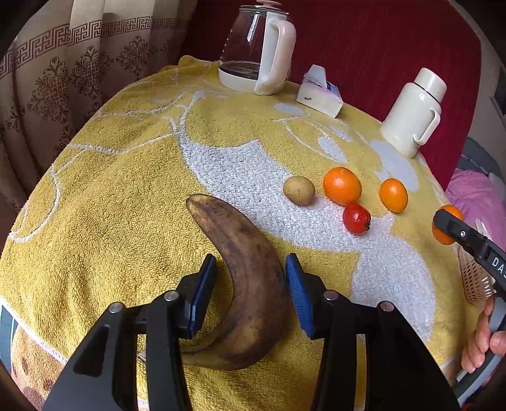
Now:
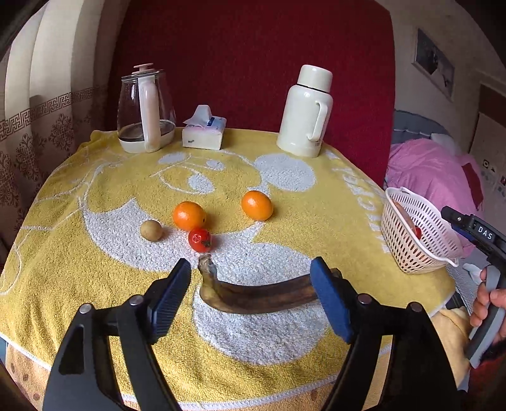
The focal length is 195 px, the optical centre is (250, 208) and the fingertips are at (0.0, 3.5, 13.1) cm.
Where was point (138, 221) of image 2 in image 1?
[271, 172]
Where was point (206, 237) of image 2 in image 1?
[369, 218]
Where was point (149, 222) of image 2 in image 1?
[302, 178]
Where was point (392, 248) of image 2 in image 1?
[466, 274]
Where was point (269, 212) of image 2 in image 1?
[404, 206]
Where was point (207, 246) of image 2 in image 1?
[365, 229]
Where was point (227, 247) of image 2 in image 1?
[372, 233]
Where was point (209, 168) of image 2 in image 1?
[337, 135]
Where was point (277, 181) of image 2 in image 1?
[393, 173]
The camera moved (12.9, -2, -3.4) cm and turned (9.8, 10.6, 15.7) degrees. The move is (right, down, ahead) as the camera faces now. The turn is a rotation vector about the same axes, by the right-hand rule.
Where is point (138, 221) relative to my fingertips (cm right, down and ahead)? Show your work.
Same point in image 1: (271, 172)
Lens distortion: too large to triangulate
Estimated depth ≈ 23.1 cm
Right of the camera ≈ -15.1 cm
Down from the camera ≈ 1.7 cm
From the fingertips = (right, down, depth) − fingertips = (-15.1, 1.7, 23.1) − (0.0, 3.5, 13.1) = (-15.1, -1.8, 10.0) cm
Between the fingers? no
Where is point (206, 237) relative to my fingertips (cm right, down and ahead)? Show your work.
Same point in image 1: (369, 218)
Lens distortion: too large to triangulate
Estimated depth ≈ 20.6 cm
Right of the camera ≈ -4.8 cm
Down from the camera ≈ 3.1 cm
From the fingertips = (right, down, depth) − fingertips = (-4.8, 3.1, 20.6) − (0.0, 3.5, 13.1) = (-4.8, -0.4, 7.5) cm
Between the fingers? no
